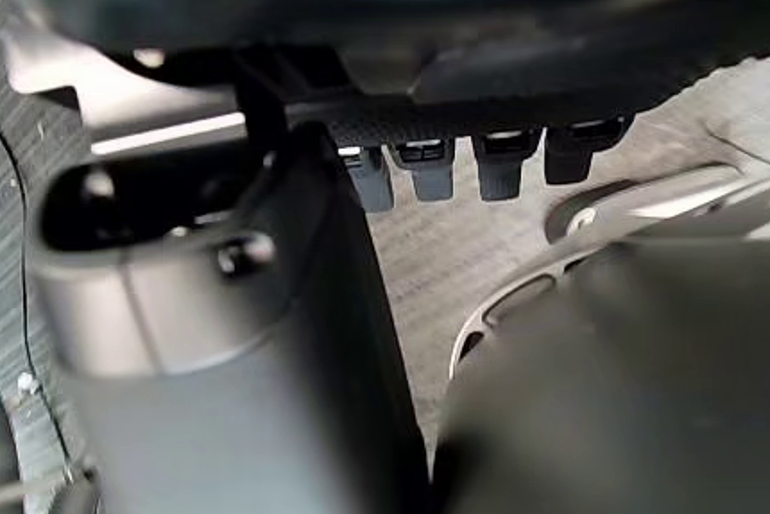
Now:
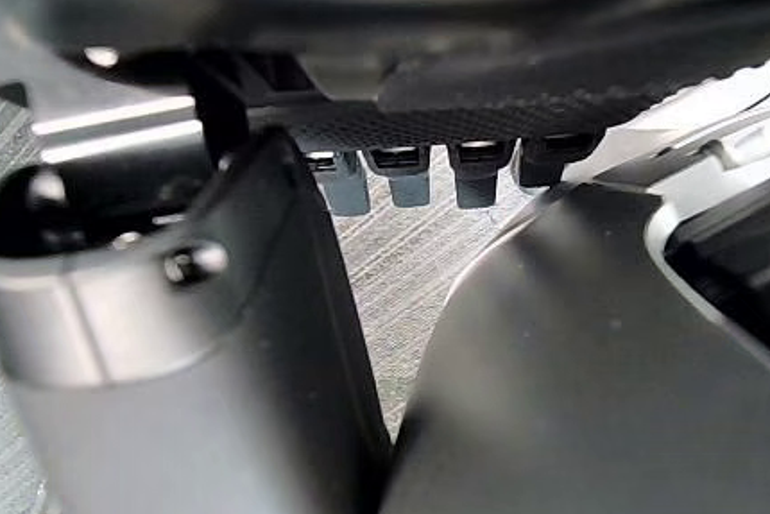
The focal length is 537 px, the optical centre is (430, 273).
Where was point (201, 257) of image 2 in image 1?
moved
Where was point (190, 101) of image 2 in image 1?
moved
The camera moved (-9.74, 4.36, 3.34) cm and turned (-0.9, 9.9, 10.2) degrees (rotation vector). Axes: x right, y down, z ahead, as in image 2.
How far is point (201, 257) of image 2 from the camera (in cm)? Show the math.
Same point in image 1: it moved, so can't triangulate
Depth ≈ 4.9 cm
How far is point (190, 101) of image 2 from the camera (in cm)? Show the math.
Same point in image 1: it moved, so can't triangulate
Depth ≈ 5.3 cm
